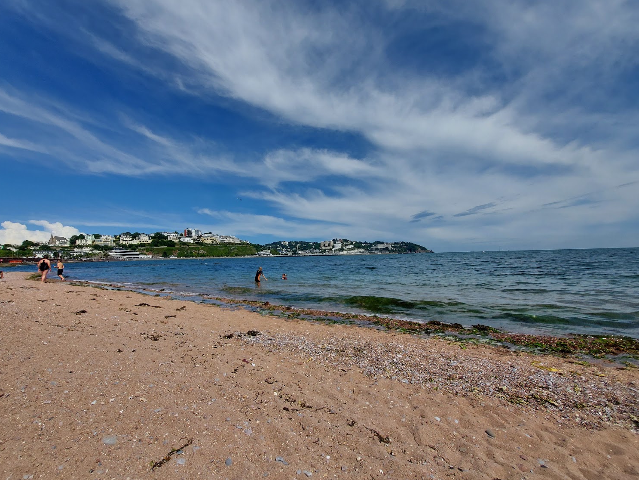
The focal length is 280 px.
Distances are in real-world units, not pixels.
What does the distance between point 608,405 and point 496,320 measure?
8068 mm

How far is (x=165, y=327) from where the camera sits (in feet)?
30.9

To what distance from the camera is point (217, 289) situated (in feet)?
81.3

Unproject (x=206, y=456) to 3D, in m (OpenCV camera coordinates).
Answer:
(-1.49, 2.84, 3.50)

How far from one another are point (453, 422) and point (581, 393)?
339 cm

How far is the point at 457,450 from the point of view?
4077mm

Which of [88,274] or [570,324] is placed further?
[88,274]

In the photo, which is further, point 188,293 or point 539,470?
point 188,293

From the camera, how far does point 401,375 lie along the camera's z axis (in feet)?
21.2

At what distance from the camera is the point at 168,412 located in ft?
14.1

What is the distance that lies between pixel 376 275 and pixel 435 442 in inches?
1305

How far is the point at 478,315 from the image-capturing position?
14007mm

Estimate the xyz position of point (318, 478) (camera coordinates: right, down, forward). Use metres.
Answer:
(-0.02, 2.98, 3.37)

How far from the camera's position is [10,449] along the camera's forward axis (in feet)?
10.4

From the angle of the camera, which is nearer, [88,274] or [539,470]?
[539,470]

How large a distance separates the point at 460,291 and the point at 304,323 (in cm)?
1483

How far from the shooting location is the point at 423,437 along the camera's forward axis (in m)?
4.32

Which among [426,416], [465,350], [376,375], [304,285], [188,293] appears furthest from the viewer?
[304,285]

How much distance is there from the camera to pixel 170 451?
3.48 metres

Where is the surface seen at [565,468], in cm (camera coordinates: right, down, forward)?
(336, 315, 385)

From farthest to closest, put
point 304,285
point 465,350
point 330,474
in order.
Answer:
point 304,285 → point 465,350 → point 330,474

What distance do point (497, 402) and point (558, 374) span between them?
2.74 meters

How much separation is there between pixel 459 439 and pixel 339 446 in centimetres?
191
